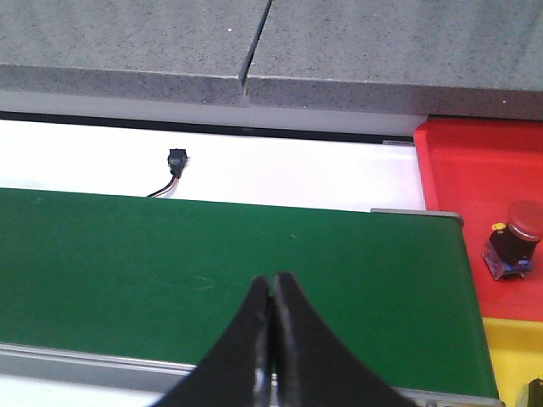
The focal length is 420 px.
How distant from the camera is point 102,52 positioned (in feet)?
1.725

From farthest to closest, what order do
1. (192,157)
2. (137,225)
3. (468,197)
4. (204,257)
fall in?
1. (192,157)
2. (468,197)
3. (137,225)
4. (204,257)

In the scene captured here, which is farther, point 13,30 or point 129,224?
point 13,30

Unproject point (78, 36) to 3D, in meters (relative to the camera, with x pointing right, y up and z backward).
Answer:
(-0.251, 0.207, -0.557)

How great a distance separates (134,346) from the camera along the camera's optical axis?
0.301 metres

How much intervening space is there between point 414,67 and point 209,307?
352mm

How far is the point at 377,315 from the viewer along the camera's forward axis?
30.9cm

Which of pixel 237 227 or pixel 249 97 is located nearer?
pixel 237 227

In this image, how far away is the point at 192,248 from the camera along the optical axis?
13.96 inches

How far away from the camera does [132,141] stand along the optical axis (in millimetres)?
558

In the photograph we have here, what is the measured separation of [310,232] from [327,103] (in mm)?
195

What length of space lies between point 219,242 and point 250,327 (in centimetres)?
27.5

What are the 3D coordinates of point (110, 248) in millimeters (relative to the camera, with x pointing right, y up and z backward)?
(-135, -47, -359)

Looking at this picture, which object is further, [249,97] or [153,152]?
[153,152]

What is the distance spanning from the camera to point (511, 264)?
381 millimetres

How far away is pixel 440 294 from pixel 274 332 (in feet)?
0.865

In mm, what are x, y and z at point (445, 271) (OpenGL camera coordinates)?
(139, -61, -331)

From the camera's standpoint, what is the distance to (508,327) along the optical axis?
1.115 ft

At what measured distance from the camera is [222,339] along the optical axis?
0.082 meters

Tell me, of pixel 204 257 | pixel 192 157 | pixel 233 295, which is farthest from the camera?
pixel 192 157

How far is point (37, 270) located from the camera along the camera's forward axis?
1.140ft

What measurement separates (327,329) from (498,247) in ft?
1.189

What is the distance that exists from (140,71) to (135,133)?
0.100 metres
